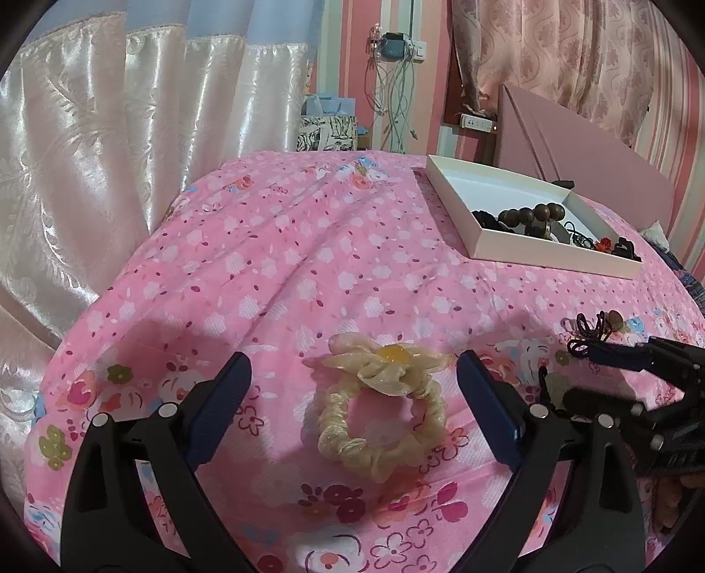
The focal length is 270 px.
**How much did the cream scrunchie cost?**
The photo doesn't show what the scrunchie cost, so I can't tell.

**Tell me the depth offset from the spot at pixel (346, 456) to the spot at pixel (383, 216).**
189mm

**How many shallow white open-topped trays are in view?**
There is one shallow white tray.

**depth of the spot at pixel (277, 202)**
283mm

**Verify: the yellow-centred flower at (378, 409) has smaller depth from the camera than the bedspread at (287, 264). Return a boolean.**
True

**Distance from camera to the spot at pixel (435, 367): does it exceed 180mm? Return a boolean.**
False

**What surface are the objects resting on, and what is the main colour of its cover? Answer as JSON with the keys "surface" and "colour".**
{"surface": "bed", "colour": "pink"}

